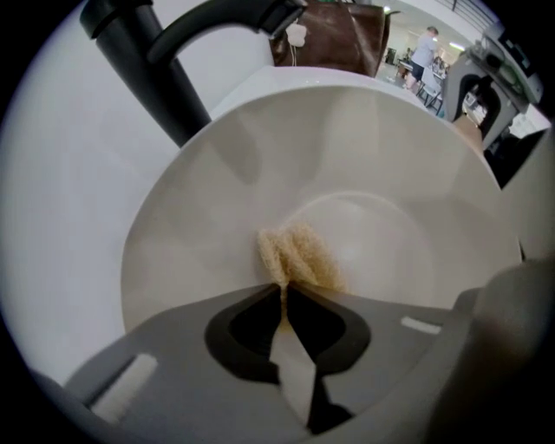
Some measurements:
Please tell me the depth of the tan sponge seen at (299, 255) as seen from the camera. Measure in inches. about 4.7 inches
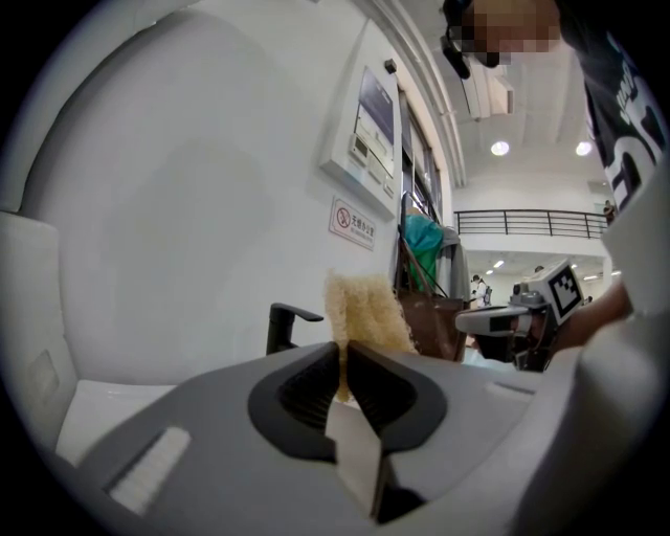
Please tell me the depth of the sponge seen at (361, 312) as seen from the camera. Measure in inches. about 4.5 inches
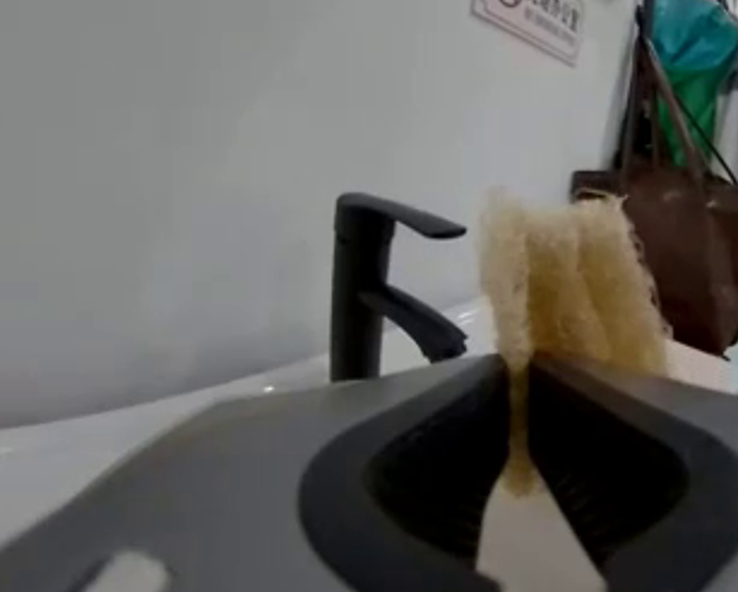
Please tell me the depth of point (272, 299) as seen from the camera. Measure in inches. about 14.0 inches
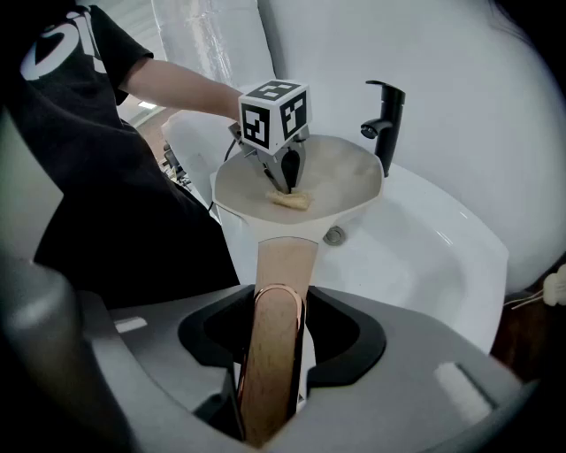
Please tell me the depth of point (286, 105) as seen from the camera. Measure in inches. about 4.8 inches
